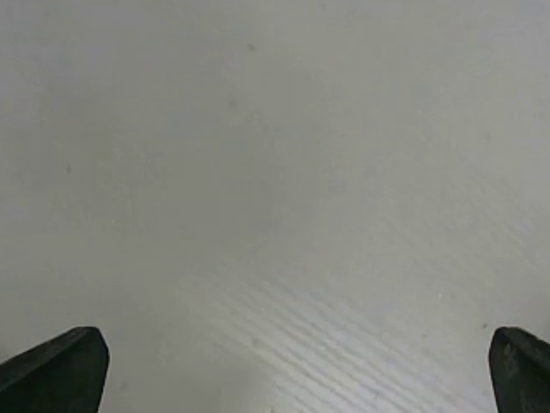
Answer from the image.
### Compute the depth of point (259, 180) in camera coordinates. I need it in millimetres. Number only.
245

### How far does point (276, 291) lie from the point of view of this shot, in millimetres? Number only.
236

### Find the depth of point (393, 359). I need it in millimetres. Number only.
242

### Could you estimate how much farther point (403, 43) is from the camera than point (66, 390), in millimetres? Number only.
150

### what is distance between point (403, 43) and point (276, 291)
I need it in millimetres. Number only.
119

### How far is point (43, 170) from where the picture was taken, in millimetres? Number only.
224

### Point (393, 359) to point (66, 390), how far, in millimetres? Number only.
144

